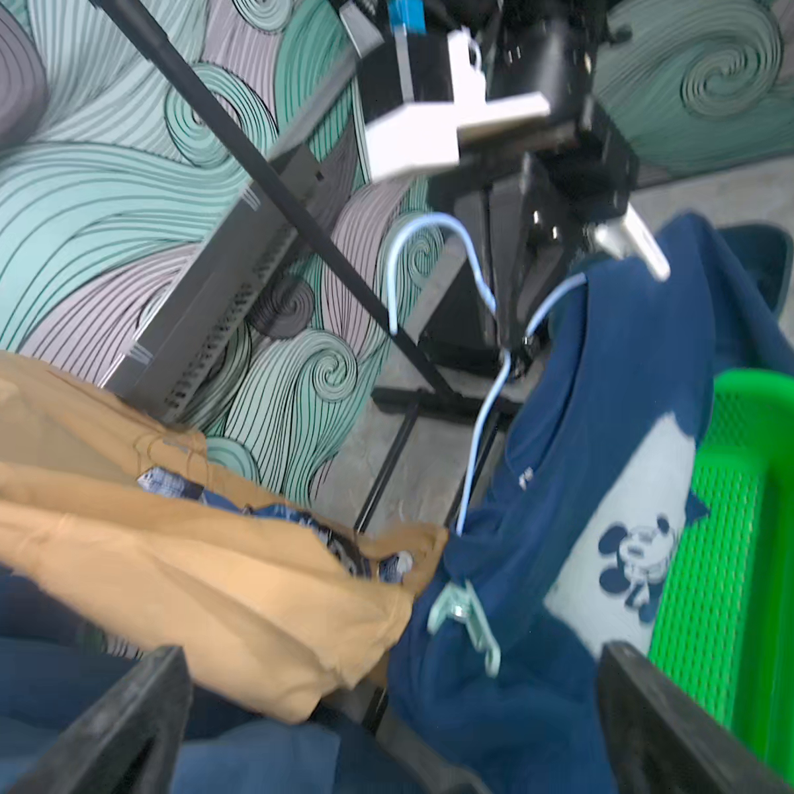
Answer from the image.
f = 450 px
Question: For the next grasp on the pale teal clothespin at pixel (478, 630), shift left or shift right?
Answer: right

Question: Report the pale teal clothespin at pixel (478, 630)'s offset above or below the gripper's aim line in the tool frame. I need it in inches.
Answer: 5.6 down

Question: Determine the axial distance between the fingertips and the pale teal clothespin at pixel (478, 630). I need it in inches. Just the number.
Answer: 4.6

